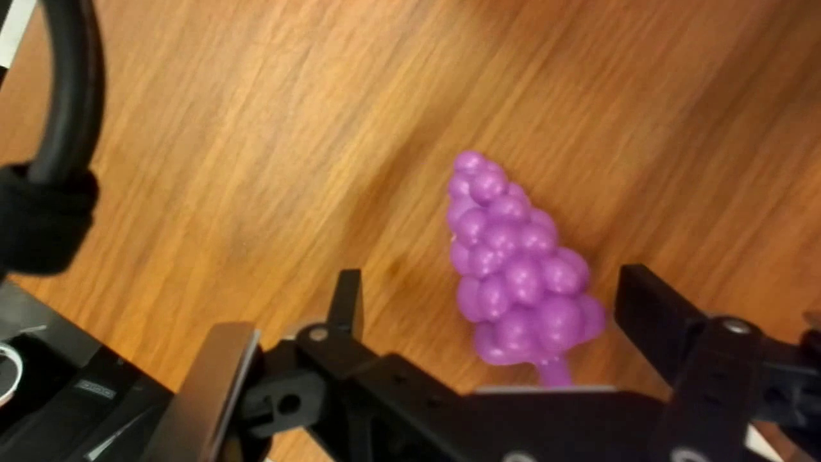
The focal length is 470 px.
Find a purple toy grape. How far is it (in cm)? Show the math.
Position in the image: (528, 308)
Edges: (457, 293), (566, 248)
Apparent size = √((566 - 457)² + (293 - 248)²) = 118 px
True size ≈ 3.9 cm
Depth = focal length · true size / apparent size = 470 · 3.9 / 118 = 15.5 cm
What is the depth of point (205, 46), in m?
0.18
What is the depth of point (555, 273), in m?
0.14
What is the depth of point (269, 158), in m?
0.18
